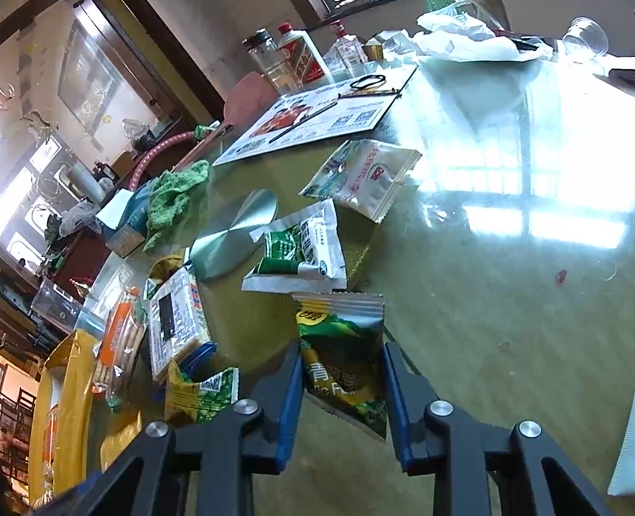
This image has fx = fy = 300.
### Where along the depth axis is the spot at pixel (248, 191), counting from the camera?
I'd estimate 34.5 cm.

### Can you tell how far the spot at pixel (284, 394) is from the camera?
That's 8.5 cm.

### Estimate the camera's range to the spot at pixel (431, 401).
It's about 7.4 cm away.

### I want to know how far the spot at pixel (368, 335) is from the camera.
10.7 cm.

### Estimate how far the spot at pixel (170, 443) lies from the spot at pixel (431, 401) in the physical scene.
Close to 7.4 cm.

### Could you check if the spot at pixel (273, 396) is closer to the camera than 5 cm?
Nope.

